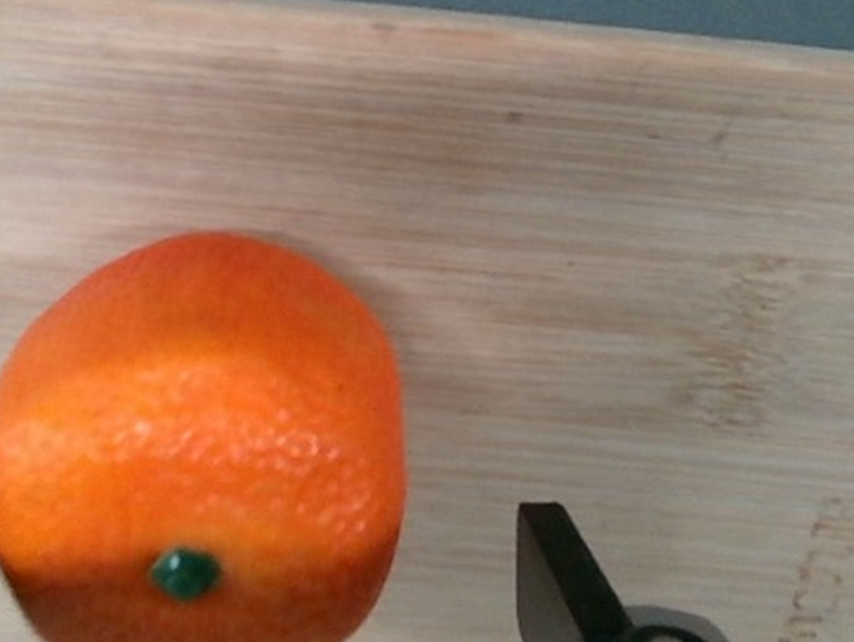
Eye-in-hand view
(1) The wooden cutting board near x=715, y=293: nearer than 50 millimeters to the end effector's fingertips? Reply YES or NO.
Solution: NO.
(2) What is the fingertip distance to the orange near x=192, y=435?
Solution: 55 millimeters.
